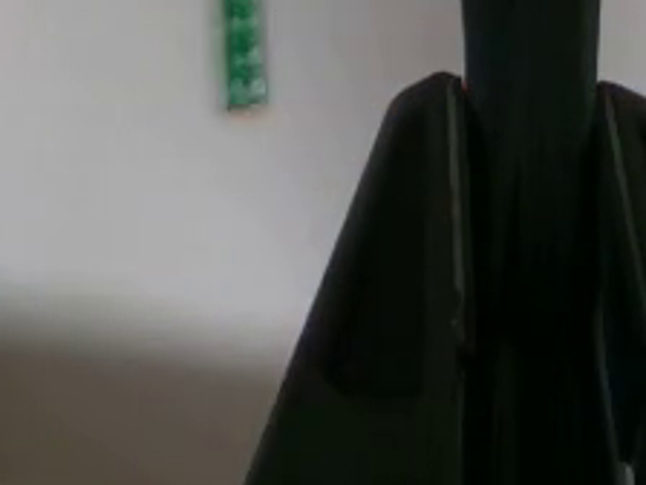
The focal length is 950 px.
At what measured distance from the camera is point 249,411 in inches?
14.22

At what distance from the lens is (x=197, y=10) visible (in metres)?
0.34

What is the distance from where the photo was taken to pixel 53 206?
363mm

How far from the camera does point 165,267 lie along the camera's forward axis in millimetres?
359

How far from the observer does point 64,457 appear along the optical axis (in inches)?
15.20

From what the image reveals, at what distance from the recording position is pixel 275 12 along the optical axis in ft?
1.09

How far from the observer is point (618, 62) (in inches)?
12.28

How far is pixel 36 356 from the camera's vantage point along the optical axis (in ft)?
1.24

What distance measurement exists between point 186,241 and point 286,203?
40 millimetres

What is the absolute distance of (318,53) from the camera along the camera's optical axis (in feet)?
1.09

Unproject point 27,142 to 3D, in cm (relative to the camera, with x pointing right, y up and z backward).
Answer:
(-10.5, 3.7, -35.8)

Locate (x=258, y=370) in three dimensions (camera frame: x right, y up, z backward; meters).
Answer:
(-0.022, -0.046, -0.357)

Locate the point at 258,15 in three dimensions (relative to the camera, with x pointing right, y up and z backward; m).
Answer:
(-0.022, 0.080, -0.333)
